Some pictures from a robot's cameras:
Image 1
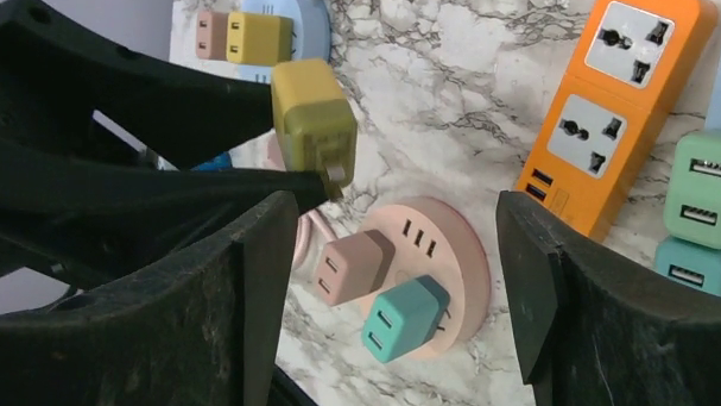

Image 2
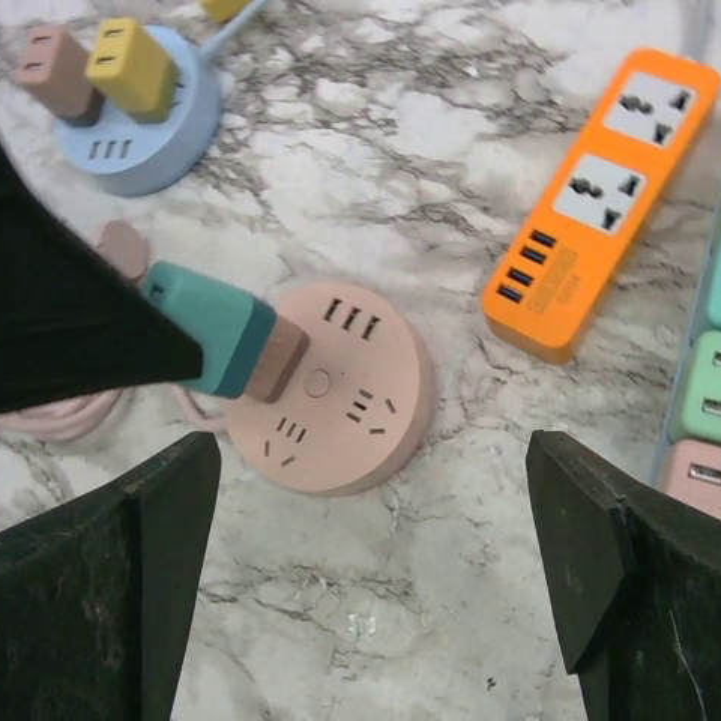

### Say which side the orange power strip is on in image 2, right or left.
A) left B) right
B

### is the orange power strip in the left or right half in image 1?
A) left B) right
B

